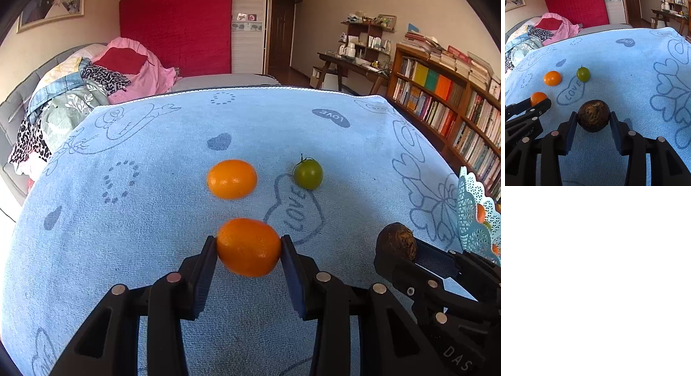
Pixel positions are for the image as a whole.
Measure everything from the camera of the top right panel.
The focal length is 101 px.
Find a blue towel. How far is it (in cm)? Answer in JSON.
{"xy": [626, 67], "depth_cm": 21.2}
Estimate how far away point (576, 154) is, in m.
0.122
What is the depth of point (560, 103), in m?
0.190
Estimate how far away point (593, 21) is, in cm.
245.4
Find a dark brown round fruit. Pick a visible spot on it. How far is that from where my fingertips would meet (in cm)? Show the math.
Where the fingertips would meet: at (593, 117), depth ≈ 12.9 cm
Dark brown round fruit: at (593, 116), depth ≈ 10.9 cm
Forward = object depth - fingertip depth = 10.9 - 12.9 = -2.0 cm
Right of the fingertips ≈ 0.0 cm
Down from the fingertips ≈ -0.7 cm
Straight-line distance = sqrt(forward^2 + right^2 + down^2) = sqrt((-2.0)^2 + 0.0^2 + (-0.7)^2) = 2.1 cm
